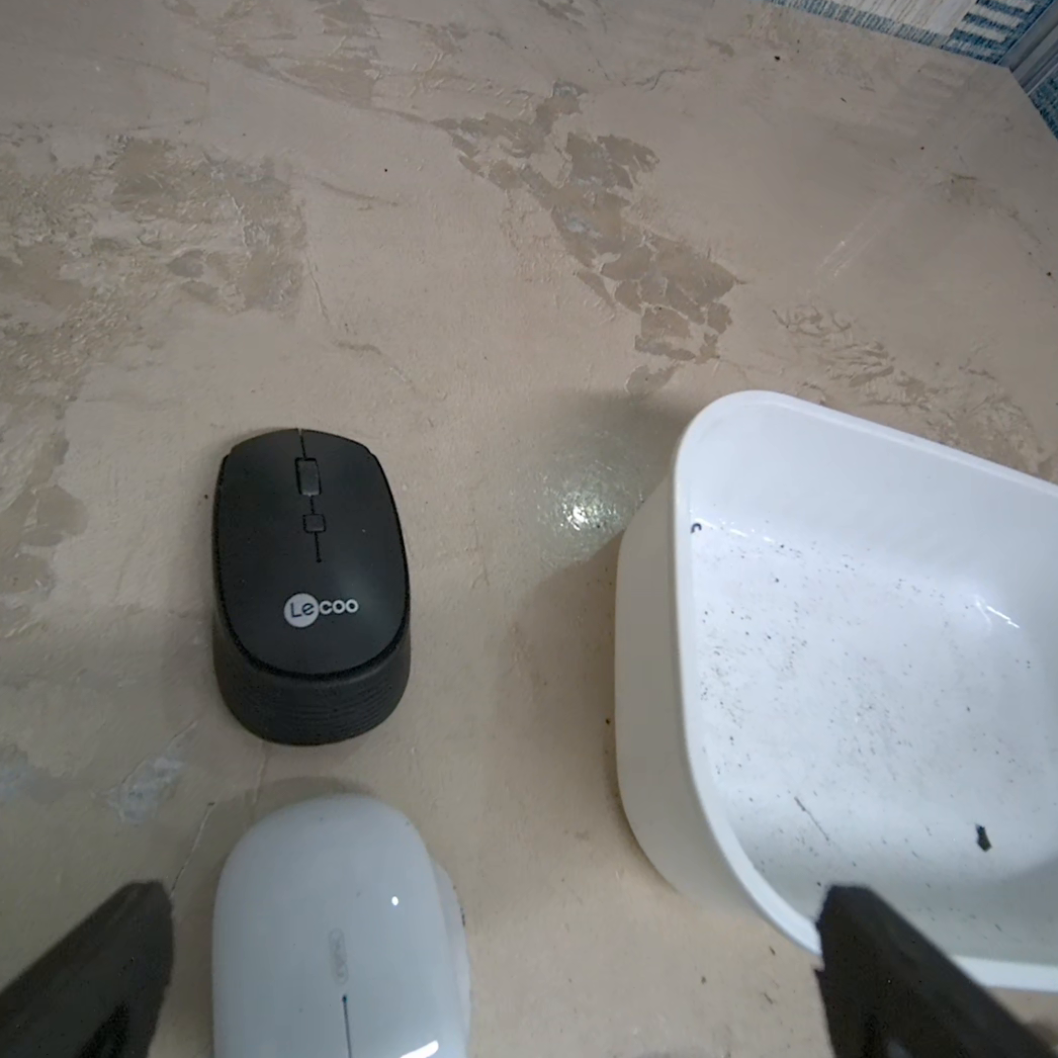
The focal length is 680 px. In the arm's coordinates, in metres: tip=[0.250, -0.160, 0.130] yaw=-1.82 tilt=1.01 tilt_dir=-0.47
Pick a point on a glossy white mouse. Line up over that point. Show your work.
Glossy white mouse: at (342, 983)
Going straight down, the gripper lands at: (394, 925)
Offset right in the image ≈ -0.011 m
Offset up in the image ≈ -0.011 m
Image right, in the arm's axes = (cos(yaw), sin(yaw)) = (cos(-1.82), sin(-1.82)) = (-0.247, -0.969)
Image up, in the arm's axes = (-sin(yaw), cos(yaw)) = (0.969, -0.247)
Move = offset right × image right + offset up × image up = -0.011 × (-0.247, -0.969) + (-0.011) × (0.969, -0.247) = (-0.008, 0.013) m
New position = tip + move = (0.250, -0.160) + (-0.008, 0.013) = (0.242, -0.147) m
Length of the move = √((-0.008)² + 0.013²) = 0.015 m
Lined up before the move (within 0.02 m)? 0.015 < 0.02, so yes
